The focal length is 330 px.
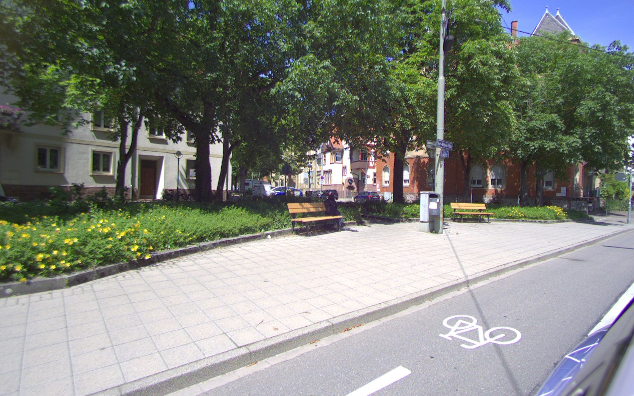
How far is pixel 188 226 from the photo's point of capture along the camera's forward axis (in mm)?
6623

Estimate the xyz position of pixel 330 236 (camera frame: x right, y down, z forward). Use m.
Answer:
(0.45, 1.08, 8.61)

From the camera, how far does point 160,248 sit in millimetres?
5741

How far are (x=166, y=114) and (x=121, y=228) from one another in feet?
23.0

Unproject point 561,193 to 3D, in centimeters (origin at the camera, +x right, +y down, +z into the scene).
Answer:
(2523, -8, 3330)

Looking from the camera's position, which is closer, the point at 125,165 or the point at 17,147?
the point at 17,147

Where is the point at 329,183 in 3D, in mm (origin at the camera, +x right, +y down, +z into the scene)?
(3187, -1995, 63274)

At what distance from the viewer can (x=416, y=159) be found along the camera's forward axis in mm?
35960

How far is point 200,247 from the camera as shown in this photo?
6.28 metres

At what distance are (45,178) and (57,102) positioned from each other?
7.05 m

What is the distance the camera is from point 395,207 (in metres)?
15.2

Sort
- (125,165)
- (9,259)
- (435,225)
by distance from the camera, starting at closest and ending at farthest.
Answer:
(9,259) → (435,225) → (125,165)

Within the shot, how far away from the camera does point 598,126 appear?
16974 millimetres

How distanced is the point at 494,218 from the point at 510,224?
1.83 meters

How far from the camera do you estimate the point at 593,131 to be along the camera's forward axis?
1699 cm

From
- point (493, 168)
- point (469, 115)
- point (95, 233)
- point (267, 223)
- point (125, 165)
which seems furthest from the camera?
point (493, 168)

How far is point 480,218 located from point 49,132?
83.9 feet

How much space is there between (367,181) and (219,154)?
79.0ft

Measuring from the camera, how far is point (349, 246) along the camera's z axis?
7.60 metres

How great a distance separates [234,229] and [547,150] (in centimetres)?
2025

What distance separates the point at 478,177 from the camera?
35814 mm

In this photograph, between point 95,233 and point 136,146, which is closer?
point 95,233

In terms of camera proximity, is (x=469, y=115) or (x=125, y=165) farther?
(x=125, y=165)
